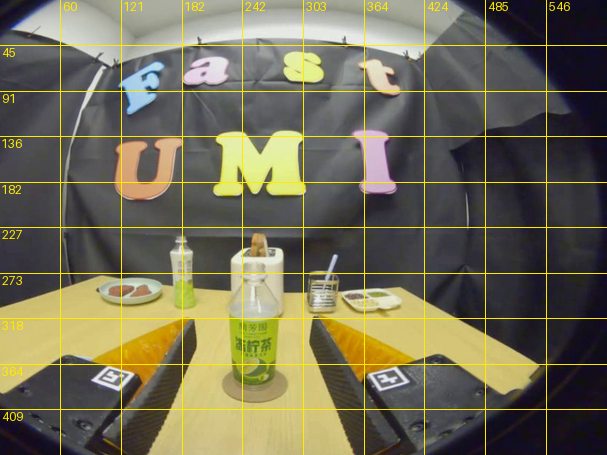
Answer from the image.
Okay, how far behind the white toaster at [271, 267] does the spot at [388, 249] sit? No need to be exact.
The spot at [388, 249] sits 323 millimetres further back.
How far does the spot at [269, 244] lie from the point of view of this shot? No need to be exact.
Looks like 805 millimetres.
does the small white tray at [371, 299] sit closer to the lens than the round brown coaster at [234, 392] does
no
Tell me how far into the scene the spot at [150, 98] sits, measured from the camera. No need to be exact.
Somewhere near 729 millimetres.
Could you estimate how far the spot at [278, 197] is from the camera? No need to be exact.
Roughly 806 millimetres from the viewpoint.
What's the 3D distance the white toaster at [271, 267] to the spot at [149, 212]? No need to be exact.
580 millimetres
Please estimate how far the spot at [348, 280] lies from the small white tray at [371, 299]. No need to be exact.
Around 202 millimetres, point to point.
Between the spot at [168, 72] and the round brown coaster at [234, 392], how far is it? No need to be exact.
Estimated: 1356 millimetres.
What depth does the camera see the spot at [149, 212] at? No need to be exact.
It's 741 millimetres away.
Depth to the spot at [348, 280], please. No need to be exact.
It's roughly 833 millimetres from the lens.
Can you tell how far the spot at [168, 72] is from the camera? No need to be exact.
Its depth is about 735 millimetres.
